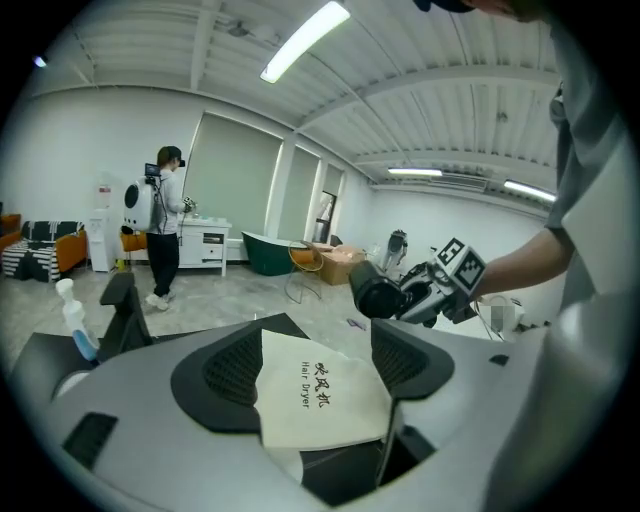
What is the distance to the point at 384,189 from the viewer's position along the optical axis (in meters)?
4.437

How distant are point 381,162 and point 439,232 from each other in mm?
2343

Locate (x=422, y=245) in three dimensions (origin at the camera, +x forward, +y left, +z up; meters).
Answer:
(3.627, -2.884, 0.121)

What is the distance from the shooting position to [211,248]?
1.856 m

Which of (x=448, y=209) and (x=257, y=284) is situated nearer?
(x=257, y=284)

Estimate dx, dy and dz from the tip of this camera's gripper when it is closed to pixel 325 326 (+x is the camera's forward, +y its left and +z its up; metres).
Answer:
(1.421, -0.083, -0.783)

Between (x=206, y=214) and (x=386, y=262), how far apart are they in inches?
149.81

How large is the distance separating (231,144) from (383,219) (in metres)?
4.381

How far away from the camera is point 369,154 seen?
316.1 centimetres

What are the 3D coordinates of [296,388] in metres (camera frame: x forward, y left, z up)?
(0.228, 0.040, -0.268)

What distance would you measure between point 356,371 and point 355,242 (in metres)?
4.767

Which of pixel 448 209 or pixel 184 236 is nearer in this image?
pixel 184 236

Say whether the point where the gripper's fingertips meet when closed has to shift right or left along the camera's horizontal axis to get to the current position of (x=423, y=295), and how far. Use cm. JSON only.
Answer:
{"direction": "right", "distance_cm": 21.6}

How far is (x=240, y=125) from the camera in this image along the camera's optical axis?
200.1cm

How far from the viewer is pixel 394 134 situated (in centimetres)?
213.0

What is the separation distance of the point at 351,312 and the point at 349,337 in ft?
1.670

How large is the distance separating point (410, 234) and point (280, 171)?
3728 mm

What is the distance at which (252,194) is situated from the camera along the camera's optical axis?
258.7 centimetres

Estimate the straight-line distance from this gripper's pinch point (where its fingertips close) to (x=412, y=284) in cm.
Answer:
26.9

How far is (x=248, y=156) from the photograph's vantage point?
2303 millimetres

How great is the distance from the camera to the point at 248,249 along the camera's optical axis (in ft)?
7.535

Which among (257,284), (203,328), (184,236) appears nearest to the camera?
(203,328)

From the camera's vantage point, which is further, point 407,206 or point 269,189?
point 407,206

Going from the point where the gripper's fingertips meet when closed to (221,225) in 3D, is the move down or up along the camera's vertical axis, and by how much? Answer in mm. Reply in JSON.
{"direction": "up", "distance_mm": 393}

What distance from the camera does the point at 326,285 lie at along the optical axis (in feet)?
8.580

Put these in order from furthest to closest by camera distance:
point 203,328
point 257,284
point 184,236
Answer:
1. point 257,284
2. point 184,236
3. point 203,328

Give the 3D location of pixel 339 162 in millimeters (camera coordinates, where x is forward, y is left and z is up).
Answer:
(3545, -578, 2262)
